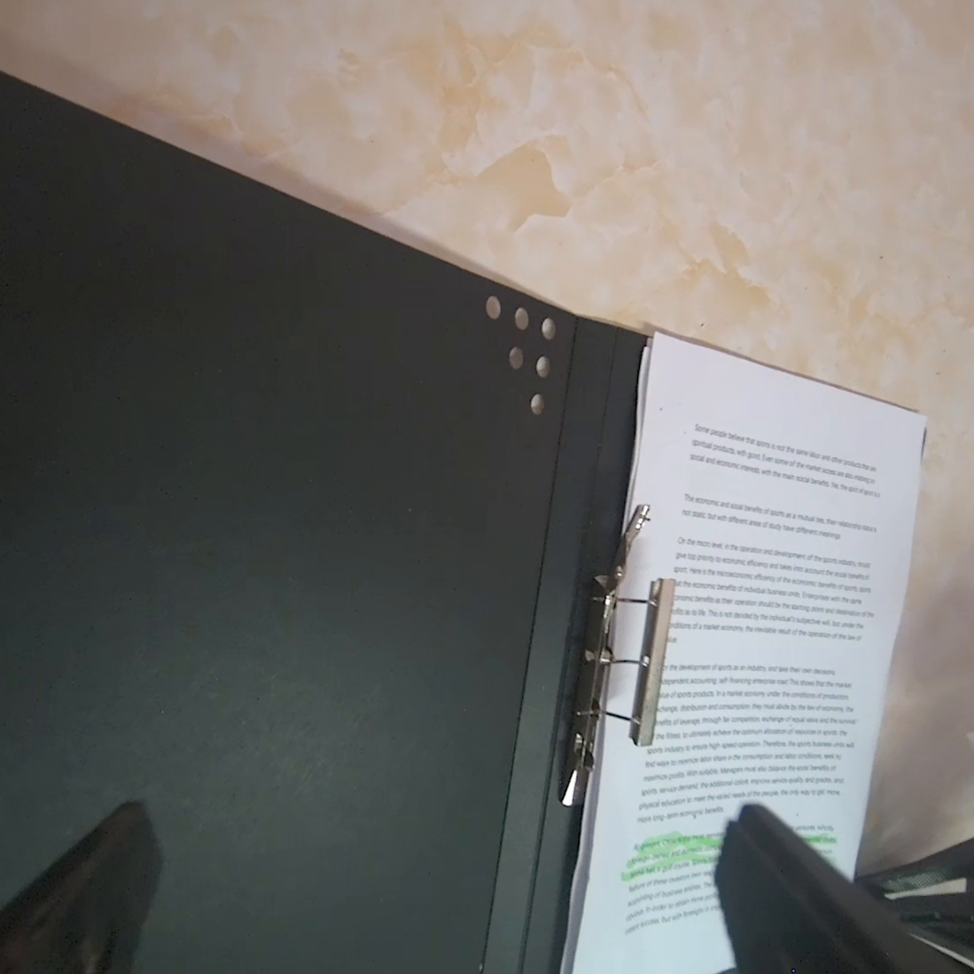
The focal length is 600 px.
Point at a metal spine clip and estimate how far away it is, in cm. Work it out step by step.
Location: (603, 603)
Edge pixels: (584, 652), (663, 663)
Size in the image = sqrt((663 - 584)^2 + (663 - 652)^2) = 80 px
True size: about 3.4 cm
Distance from the camera = focal length * true size / size in the image = 600 * 3.4 / 80 = 25.5 cm
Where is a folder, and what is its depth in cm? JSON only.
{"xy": [196, 474], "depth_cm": 20.3}
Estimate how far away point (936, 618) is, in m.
0.38
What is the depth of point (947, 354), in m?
0.36
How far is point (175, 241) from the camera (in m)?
0.20
